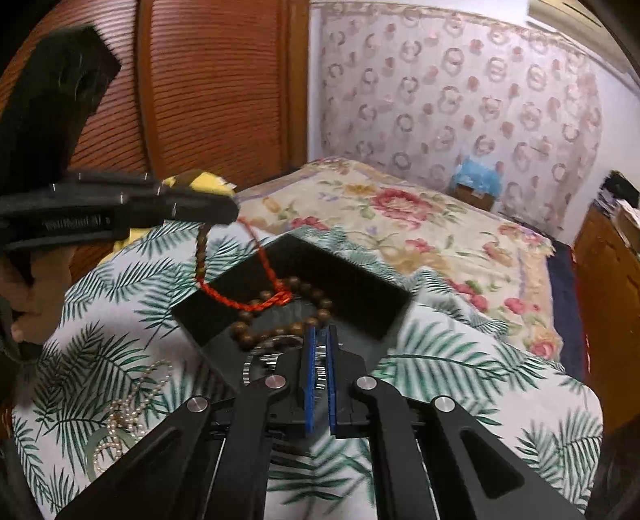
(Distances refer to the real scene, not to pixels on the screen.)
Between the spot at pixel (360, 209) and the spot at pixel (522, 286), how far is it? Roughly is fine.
Approximately 68 centimeters

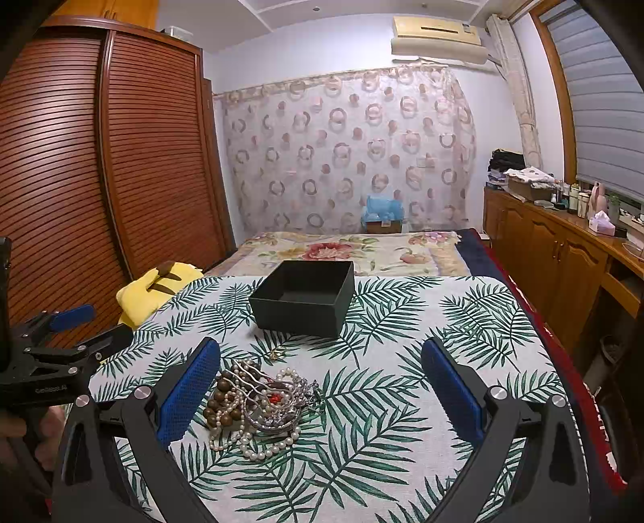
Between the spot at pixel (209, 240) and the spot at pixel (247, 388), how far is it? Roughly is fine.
Approximately 128 centimeters

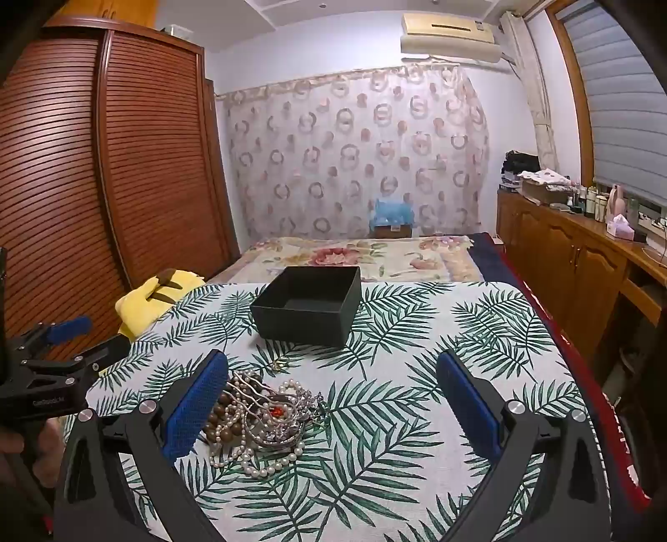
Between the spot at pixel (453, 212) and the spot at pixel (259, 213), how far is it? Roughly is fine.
Approximately 176 centimeters

